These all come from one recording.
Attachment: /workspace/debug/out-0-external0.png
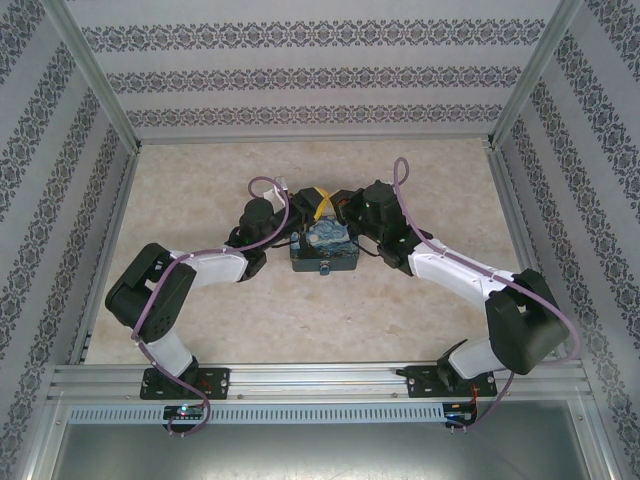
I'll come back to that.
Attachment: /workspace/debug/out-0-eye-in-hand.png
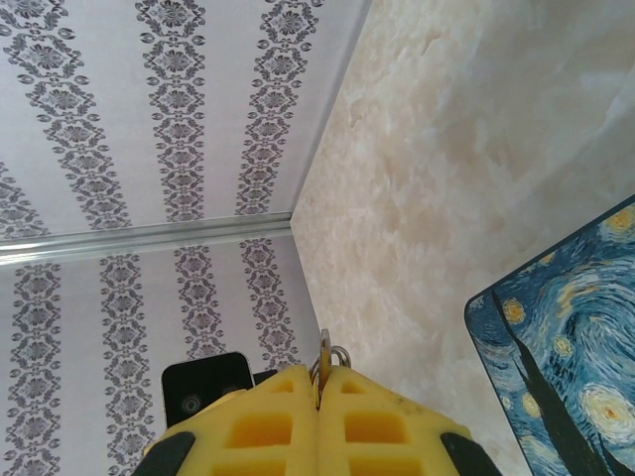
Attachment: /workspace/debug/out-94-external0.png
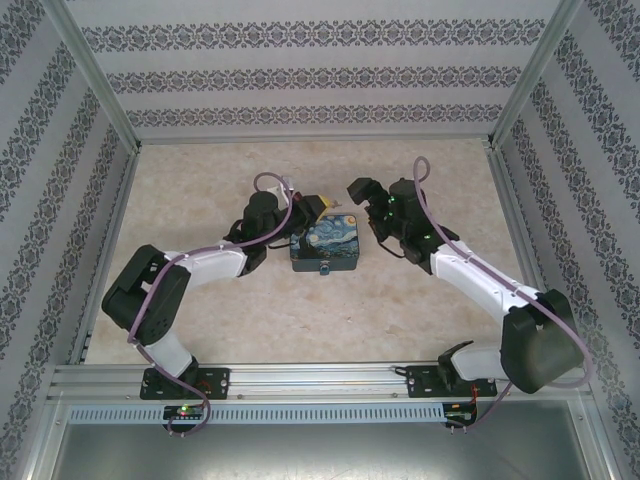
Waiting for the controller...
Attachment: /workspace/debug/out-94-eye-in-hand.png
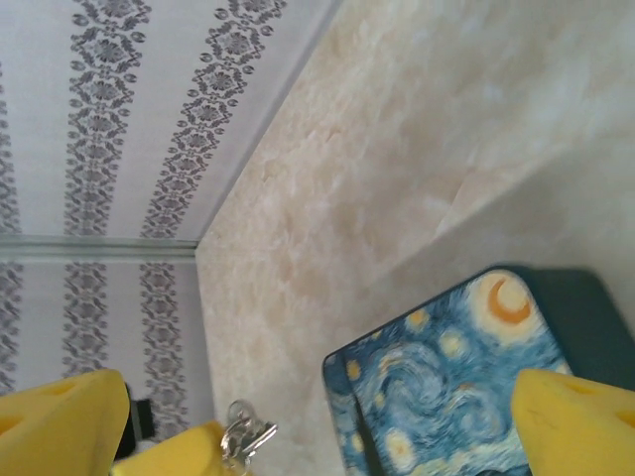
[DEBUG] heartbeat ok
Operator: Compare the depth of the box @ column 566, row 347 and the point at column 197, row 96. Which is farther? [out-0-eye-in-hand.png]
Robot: My answer is the point at column 197, row 96.
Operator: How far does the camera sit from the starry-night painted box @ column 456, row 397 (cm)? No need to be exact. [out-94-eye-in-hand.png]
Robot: I'd estimate 19cm.
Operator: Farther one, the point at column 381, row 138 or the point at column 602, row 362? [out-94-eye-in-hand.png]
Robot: Probably the point at column 381, row 138.
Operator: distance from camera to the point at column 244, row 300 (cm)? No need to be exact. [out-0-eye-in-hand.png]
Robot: 78cm.
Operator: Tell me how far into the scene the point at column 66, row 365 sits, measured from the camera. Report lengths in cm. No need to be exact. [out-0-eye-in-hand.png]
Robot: 65cm from the camera.
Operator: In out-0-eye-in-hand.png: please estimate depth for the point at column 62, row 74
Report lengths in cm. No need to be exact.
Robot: About 45cm from the camera.
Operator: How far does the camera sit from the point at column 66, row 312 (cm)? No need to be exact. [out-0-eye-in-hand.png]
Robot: 69cm from the camera.
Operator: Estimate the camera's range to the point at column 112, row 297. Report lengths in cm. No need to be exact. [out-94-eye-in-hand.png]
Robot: Close to 77cm.
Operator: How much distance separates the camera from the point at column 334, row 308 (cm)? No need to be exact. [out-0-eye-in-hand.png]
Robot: Close to 64cm.
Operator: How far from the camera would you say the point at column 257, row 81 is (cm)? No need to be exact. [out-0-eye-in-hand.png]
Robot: 53cm.
